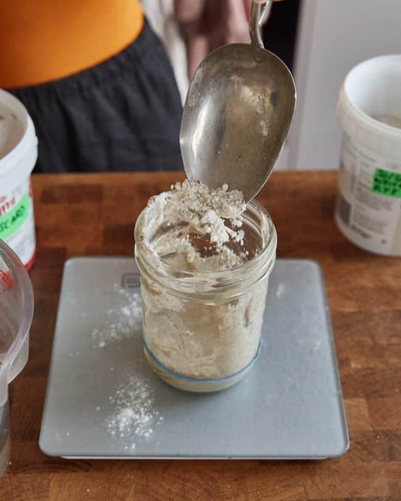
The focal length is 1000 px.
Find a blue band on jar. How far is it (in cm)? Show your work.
Location: (195, 379)
Edge pixels: (152, 359), (253, 364)
Size in pixels = √((253 - 152)² + (364 - 359)²) = 101 px
True size ≈ 6.7 cm
Depth = focal length · true size / size in pixels = 1000 · 6.7 / 101 = 66.3 cm
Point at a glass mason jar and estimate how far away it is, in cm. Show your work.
Location: (205, 310)
Edge pixels: (174, 386), (252, 201)
Size in pixels = √((252 - 174)² + (386 - 201)²) = 201 px
True size ≈ 12.7 cm
Depth = focal length · true size / size in pixels = 1000 · 12.7 / 201 = 63.2 cm
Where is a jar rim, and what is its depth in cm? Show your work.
Location: (214, 274)
Edge pixels: (139, 267), (275, 249)
Size in pixels = √((275 - 139)² + (267 - 249)²) = 137 px
True size ≈ 8.3 cm
Depth = focal length · true size / size in pixels = 1000 · 8.3 / 137 = 60.6 cm
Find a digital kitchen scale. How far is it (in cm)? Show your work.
Location: (173, 417)
Edge pixels: (52, 370), (340, 387)
Size in pixels = √((340 - 52)² + (387 - 370)²) = 289 px
True size ≈ 19.3 cm
Depth = focal length · true size / size in pixels = 1000 · 19.3 / 289 = 66.8 cm
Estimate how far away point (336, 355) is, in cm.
69.8
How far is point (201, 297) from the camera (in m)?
0.612
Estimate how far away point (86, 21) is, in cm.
82.1
